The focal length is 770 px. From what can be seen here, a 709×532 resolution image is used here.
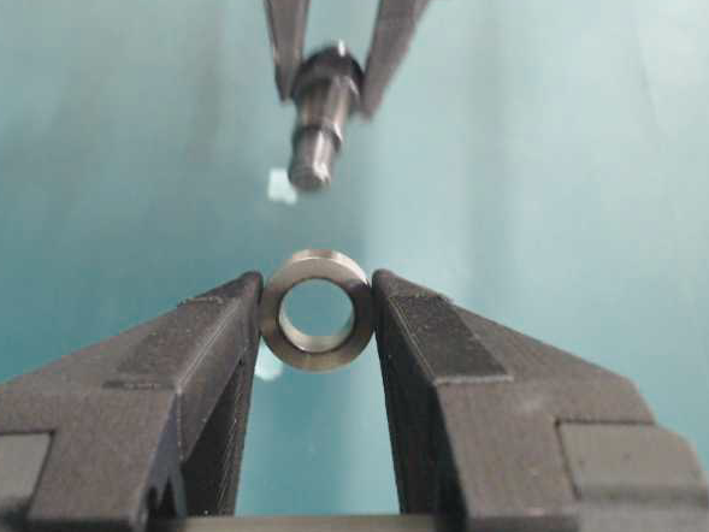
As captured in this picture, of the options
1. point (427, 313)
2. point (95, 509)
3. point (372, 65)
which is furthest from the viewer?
point (372, 65)

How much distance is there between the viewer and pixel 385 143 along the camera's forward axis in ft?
0.839

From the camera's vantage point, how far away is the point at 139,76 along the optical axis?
0.251m

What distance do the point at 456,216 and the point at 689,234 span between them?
8.4cm

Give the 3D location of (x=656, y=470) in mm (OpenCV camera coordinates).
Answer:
(27, 18, 69)

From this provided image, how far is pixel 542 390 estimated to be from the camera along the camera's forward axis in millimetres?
81

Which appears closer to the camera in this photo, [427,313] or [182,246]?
[427,313]

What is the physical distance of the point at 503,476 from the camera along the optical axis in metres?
0.069

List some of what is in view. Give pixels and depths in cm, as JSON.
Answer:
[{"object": "shaft", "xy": [320, 114], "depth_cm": 14.4}, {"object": "washer", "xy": [317, 308], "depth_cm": 21.9}]

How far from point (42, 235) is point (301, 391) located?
0.084 metres

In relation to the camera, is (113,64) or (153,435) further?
(113,64)

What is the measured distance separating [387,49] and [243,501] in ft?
0.361

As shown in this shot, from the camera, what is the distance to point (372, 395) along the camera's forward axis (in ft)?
0.677

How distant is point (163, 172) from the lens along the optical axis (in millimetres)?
231

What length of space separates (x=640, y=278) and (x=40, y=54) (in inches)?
8.21

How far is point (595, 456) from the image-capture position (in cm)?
7.1

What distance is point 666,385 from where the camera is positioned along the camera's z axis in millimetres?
228

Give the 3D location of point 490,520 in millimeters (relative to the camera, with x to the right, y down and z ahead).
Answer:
(11, 21, 64)
